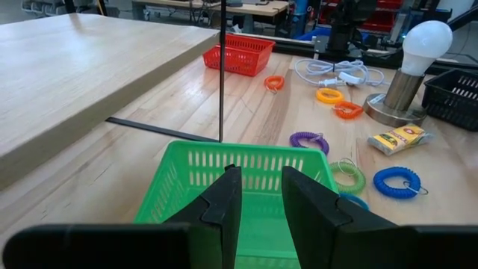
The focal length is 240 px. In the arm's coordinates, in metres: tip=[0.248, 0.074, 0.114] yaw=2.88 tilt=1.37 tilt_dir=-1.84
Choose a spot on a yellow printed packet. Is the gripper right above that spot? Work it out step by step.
Yellow printed packet: at (408, 135)
Where the gripper would land: below the image
Error right in the image ≈ 0.232 m
Error up in the image ≈ 0.211 m
Image right, in the arm's axes = (cos(yaw), sin(yaw)) = (cos(2.88), sin(2.88)) = (-0.966, 0.259)
Image up, in the arm's axes = (-sin(yaw), cos(yaw)) = (-0.259, -0.966)
Move = error right * image right + error up * image up = 0.232 * (-0.966, 0.259) + 0.211 * (-0.259, -0.966) = (-0.279, -0.144) m
Target = tip + move = (0.248, 0.074) + (-0.279, -0.144) = (-0.031, -0.070) m
Length of the move = sqrt((-0.279)^2 + (-0.144)^2) = 0.314 m
Lined up (within 0.02 m)? 0.314 >= 0.02, so no
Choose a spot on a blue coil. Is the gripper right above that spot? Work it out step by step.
Blue coil: at (400, 193)
Where the gripper would land: below the image
Error right in the image ≈ 0.171 m
Error up in the image ≈ 0.113 m
Image right, in the arm's axes = (cos(yaw), sin(yaw)) = (cos(2.88), sin(2.88)) = (-0.966, 0.259)
Image up, in the arm's axes = (-sin(yaw), cos(yaw)) = (-0.259, -0.966)
Move = error right * image right + error up * image up = 0.171 * (-0.966, 0.259) + 0.113 * (-0.259, -0.966) = (-0.194, -0.065) m
Target = tip + move = (0.248, 0.074) + (-0.194, -0.065) = (0.054, 0.009) m
Length of the move = sqrt((-0.194)^2 + (-0.065)^2) = 0.205 m
Lined up (within 0.02 m)? 0.205 >= 0.02, so no
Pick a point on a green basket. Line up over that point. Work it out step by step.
Green basket: at (195, 161)
Where the gripper would land: below the image
Error right in the image ≈ -0.057 m
Error up in the image ≈ 0.116 m
Image right, in the arm's axes = (cos(yaw), sin(yaw)) = (cos(2.88), sin(2.88)) = (-0.966, 0.259)
Image up, in the arm's axes = (-sin(yaw), cos(yaw)) = (-0.259, -0.966)
Move = error right * image right + error up * image up = -0.057 * (-0.966, 0.259) + 0.116 * (-0.259, -0.966) = (0.025, -0.127) m
Target = tip + move = (0.248, 0.074) + (0.025, -0.127) = (0.273, -0.053) m
Length of the move = sqrt(0.025^2 + (-0.127)^2) = 0.129 m
Lined up before the move (within 0.02 m)? 0.129 >= 0.02, so no
